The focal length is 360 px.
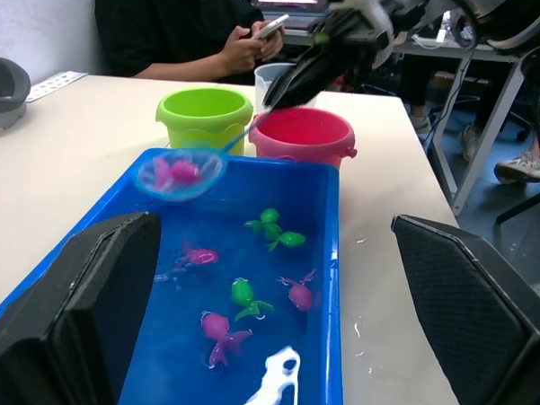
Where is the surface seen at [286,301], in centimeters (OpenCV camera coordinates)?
(1.2, 7.9, 27.9)

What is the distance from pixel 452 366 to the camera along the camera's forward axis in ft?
0.242

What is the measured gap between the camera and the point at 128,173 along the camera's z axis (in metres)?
0.335

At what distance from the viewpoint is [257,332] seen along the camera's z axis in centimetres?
25.3

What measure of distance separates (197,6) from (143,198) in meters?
0.807

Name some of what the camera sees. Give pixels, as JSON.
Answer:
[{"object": "clear cup", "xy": [272, 77]}]

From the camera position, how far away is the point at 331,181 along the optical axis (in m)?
0.315

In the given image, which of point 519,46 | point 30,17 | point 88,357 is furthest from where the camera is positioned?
point 30,17

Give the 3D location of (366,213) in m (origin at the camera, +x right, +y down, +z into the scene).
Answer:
(0.106, 0.012, 0.390)

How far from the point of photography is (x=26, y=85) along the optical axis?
1.975 ft

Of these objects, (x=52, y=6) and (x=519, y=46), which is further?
(x=52, y=6)

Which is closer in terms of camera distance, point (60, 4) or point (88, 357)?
point (88, 357)

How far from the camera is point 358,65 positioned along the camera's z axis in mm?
319

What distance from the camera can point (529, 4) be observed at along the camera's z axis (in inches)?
12.49

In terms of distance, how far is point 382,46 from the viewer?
31.0cm

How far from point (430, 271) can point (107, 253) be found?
7.1cm

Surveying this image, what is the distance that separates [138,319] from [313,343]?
16.1cm

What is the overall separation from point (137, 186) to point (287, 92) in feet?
0.554
